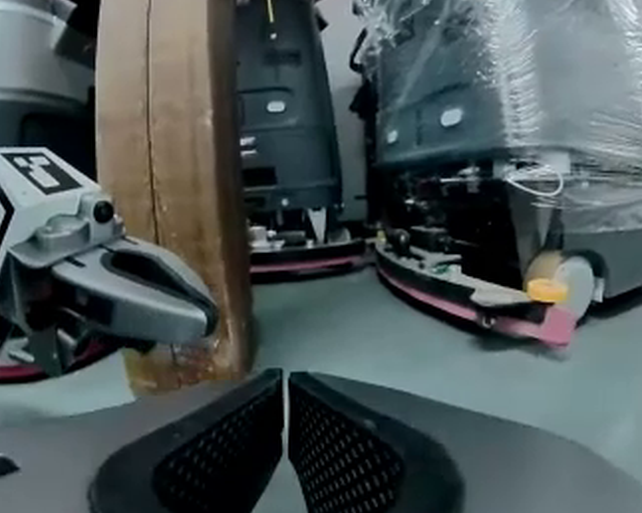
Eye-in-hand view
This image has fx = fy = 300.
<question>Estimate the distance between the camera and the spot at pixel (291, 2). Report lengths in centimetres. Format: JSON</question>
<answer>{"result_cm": 78.2}</answer>
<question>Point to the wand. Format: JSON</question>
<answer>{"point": null}</answer>
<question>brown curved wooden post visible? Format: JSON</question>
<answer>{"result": true}</answer>
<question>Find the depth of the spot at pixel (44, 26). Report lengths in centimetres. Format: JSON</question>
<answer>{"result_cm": 29.4}</answer>
